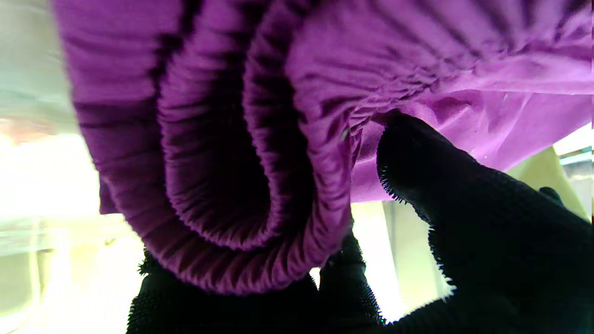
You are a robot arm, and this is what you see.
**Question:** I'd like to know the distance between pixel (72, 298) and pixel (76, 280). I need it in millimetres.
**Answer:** 25

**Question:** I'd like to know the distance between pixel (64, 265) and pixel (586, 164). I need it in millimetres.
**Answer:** 2418

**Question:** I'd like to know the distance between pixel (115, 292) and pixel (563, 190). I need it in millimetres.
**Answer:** 629

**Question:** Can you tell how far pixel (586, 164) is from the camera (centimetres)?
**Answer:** 150.8

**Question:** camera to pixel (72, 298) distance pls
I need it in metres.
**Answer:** 0.370

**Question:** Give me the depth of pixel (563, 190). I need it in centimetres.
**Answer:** 29.5

